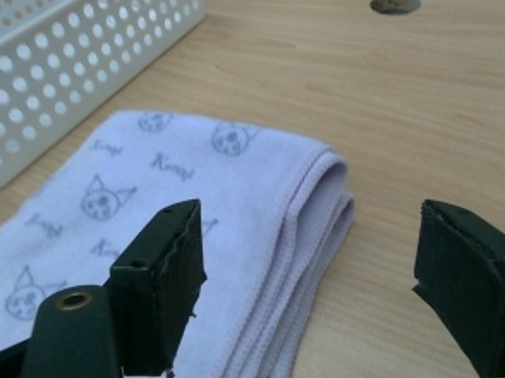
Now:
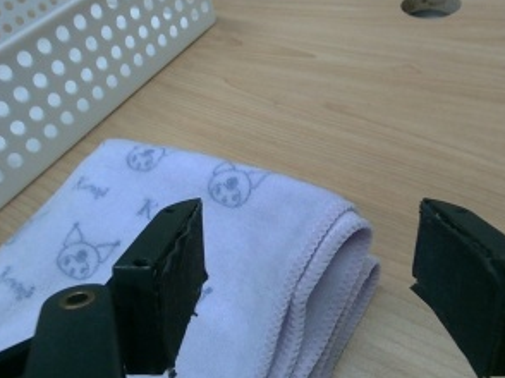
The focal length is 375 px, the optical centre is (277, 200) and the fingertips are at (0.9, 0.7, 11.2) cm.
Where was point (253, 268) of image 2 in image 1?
[252, 200]
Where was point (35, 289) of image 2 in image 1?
[63, 229]
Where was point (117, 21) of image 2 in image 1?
[108, 20]
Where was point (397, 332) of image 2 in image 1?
[370, 255]
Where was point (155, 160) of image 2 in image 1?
[164, 122]
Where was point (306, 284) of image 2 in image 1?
[296, 204]
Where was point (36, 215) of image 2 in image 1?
[58, 172]
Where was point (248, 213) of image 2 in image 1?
[246, 160]
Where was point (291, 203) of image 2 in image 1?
[281, 148]
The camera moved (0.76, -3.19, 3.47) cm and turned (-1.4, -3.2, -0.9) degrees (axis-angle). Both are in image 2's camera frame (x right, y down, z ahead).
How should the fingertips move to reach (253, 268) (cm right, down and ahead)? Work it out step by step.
In image 1: (252, 200)
Lens distortion: small
Without the rotation = (252, 200) rotated by (1.4, 3.2, 0.9) degrees = (273, 191)
Shift in y = 191 - 268 = -77 px
Pixels from centre = 191 - 200 = -9 px
Depth = (focal length * move down - pixels from centre * move ahead) / shift = (375 * (-3.19) - (-9) * 3.47) / (-77) = (-1196.25 - (-31.23)) / (-77) = -1165.02 / (-77) = 15.1 cm
Right of the camera = (x - centre x) * depth / focal length = (253 - 277) * 15.1 / 375 = -1.0 cm
Down from the camera = (y - centre y) * depth / focal length = (268 - 200) * 15.1 / 375 = 2.7 cm
Offset = (right, down, depth) - fingertips = (-1.0, 2.7, 15.1) - (0.9, 0.7, 11.2) = (-1.9, 2.0, 3.9) cm
Would the fingertips close on that exact spot? no
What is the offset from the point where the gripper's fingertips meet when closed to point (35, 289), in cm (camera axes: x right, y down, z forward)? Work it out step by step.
In image 1: (63, 229)
Lens distortion: small
Without the rotation = (63, 229) rotated by (1.4, 3.2, 0.9) degrees = (90, 216)
Shift in y = 216 - 289 = -73 px
Pixels from centre = 216 - 200 = 16 px
Depth = (focal length * move down - pixels from centre * move ahead) / shift = (375 * (-3.19) - 16 * 3.47) / (-73) = (-1196.25 - 55.52) / (-73) = -1251.77 / (-73) = 17.1 cm
Right of the camera ~ -11.2 cm
Down from the camera ~ 4.2 cm
Offset = (right, down, depth) - fingertips = (-11.2, 4.2, 17.1) - (0.9, 0.7, 11.2) = (-12.1, 3.5, 5.9) cm
Would the fingertips close on that exact spot? no
